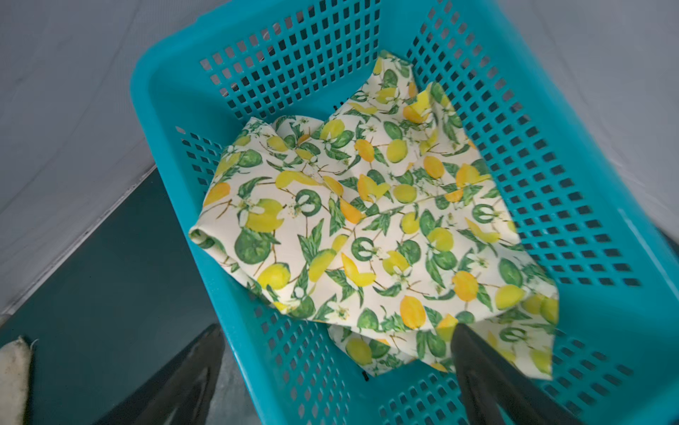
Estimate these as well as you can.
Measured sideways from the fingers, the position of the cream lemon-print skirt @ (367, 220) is 29 millimeters right.
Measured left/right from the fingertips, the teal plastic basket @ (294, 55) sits 35 millimeters left.
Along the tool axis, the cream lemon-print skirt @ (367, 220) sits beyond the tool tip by 112 millimeters.
